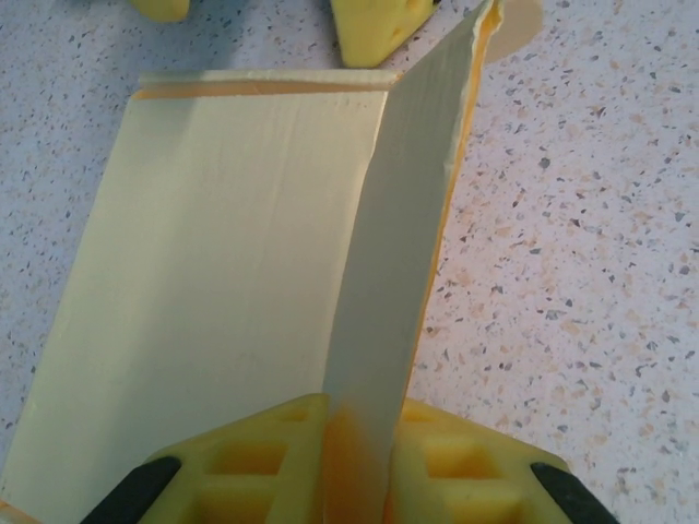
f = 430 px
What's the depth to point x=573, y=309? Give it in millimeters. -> Point x=573, y=309 sits 129 mm from the camera.
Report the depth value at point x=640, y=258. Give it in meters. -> In camera coordinates, point x=640, y=258 has a depth of 0.127 m.
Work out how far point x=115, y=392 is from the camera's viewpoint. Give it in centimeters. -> The z-distance from the camera to point x=115, y=392 is 17.6 cm.
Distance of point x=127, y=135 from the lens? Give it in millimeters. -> Along the camera's viewing axis, point x=127, y=135 is 209 mm out.
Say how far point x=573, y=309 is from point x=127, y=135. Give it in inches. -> A straight line from point x=573, y=309 to point x=127, y=135 would be 8.3 in long.
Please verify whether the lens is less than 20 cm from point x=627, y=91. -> yep
